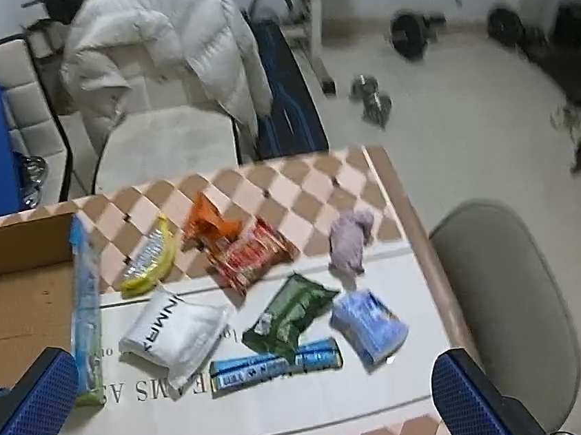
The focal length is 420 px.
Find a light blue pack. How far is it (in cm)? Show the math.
Pixel: (367, 325)
Opposite edges: (348, 342), (385, 305)
Apparent size = √((385 − 348)² + (342 − 305)²) = 52 px
Actual size ≈ 7.1 cm
Distance = focal length × actual size ÷ apparent size = 420 × 7.1 ÷ 52 = 57.3 cm
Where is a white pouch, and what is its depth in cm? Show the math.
Pixel: (175, 329)
Opposite edges: (145, 306), (210, 355)
Apparent size = √((210 − 145)² + (355 − 306)²) = 81 px
Actual size ≈ 10.6 cm
Distance = focal length × actual size ÷ apparent size = 420 × 10.6 ÷ 81 = 55.0 cm
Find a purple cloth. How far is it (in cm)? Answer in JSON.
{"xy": [351, 236], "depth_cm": 59.9}
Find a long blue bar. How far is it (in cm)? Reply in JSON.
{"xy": [274, 366], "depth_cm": 52.1}
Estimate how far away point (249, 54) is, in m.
1.204
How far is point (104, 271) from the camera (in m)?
0.633
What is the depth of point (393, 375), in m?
0.515
